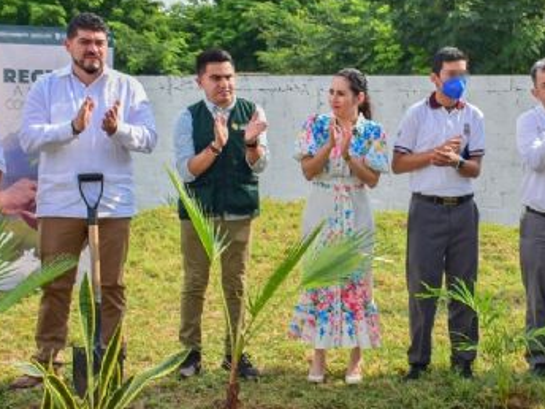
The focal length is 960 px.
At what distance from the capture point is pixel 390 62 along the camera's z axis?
1765 cm

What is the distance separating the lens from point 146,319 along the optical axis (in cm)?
715

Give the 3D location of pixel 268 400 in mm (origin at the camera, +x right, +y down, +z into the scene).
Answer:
(-19, 1026, 5064)

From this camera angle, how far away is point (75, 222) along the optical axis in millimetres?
5196

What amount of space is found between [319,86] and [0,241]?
8121 mm

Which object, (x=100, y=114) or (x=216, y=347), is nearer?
(x=100, y=114)

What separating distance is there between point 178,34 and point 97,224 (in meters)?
21.7

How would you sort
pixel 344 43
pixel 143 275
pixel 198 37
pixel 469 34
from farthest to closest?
pixel 198 37, pixel 344 43, pixel 469 34, pixel 143 275

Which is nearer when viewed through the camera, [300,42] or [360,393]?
[360,393]

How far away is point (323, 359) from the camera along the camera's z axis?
5.49 metres

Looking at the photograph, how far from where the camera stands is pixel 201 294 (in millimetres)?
5545

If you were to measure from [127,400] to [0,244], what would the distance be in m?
1.30

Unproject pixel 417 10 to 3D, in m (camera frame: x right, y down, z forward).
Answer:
(2.48, -3.32, 16.28)

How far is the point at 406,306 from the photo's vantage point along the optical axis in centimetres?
752

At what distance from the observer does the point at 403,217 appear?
10.8 metres

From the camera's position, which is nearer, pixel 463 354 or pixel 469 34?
pixel 463 354

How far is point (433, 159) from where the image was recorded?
515cm

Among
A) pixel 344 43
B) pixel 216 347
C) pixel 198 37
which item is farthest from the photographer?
pixel 198 37

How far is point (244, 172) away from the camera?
5472 mm

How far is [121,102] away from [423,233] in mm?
1808

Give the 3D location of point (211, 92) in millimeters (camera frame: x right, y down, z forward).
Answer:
(-338, -624, 5409)

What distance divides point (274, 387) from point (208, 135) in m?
1.45

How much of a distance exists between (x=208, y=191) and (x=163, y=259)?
12.8 feet
